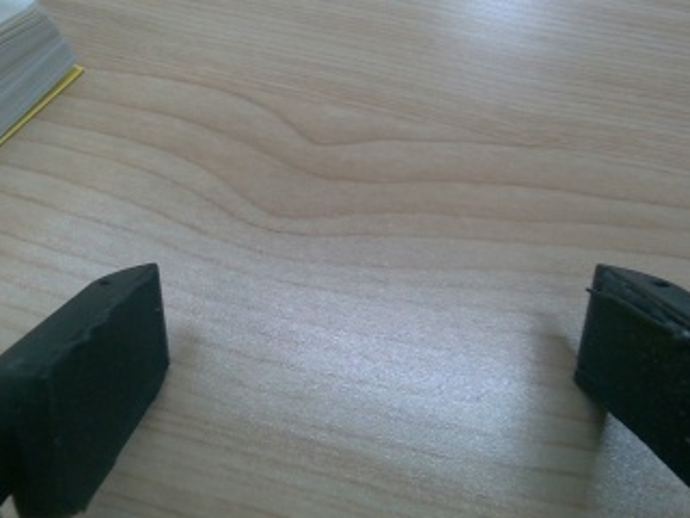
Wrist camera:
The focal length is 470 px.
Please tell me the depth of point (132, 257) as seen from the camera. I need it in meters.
Roughly 0.112 m
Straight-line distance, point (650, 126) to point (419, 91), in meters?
Roughly 0.065 m
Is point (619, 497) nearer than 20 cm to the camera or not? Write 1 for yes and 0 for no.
1
